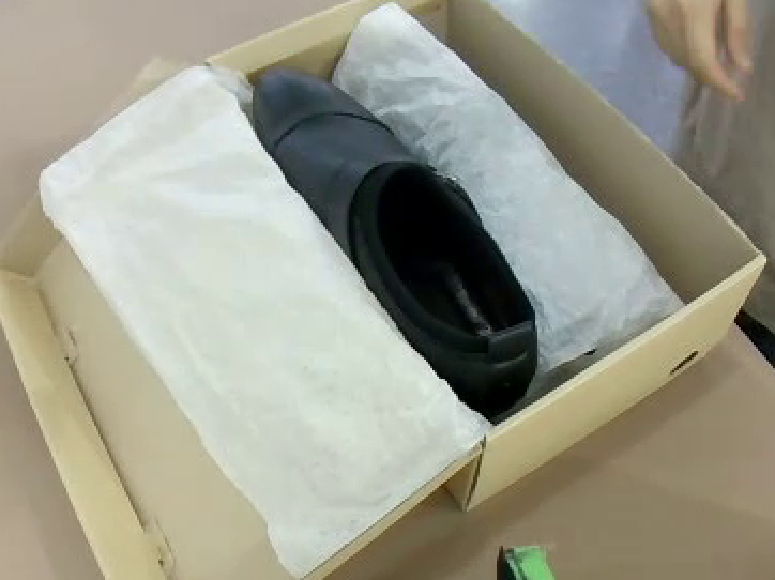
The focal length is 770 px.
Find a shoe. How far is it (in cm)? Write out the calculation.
Location: (407, 227)
Edge pixels: (354, 264), (457, 186)
Span in the image = sqrt((457 - 354)**2 + (264 - 186)**2) = 129 px
Actual span ~ 7.2 cm
Depth = focal length * actual span / span in the image = 770 * 7.2 / 129 = 43.0 cm
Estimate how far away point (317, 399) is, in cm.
41.4
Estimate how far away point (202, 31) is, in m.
0.71
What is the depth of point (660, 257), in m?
0.49
